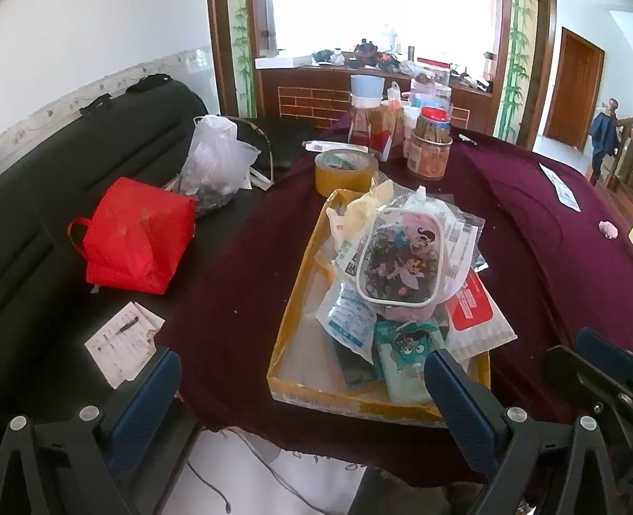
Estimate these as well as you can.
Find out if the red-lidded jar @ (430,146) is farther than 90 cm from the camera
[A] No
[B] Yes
A
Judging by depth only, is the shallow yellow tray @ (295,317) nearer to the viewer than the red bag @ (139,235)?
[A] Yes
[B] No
A
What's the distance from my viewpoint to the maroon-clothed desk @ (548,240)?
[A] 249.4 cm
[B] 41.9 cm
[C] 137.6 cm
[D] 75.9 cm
B
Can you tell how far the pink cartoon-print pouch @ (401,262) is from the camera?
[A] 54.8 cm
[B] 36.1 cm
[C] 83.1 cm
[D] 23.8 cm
D
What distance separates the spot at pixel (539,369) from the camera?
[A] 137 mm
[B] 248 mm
B
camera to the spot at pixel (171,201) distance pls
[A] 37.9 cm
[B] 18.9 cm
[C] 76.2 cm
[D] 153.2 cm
C
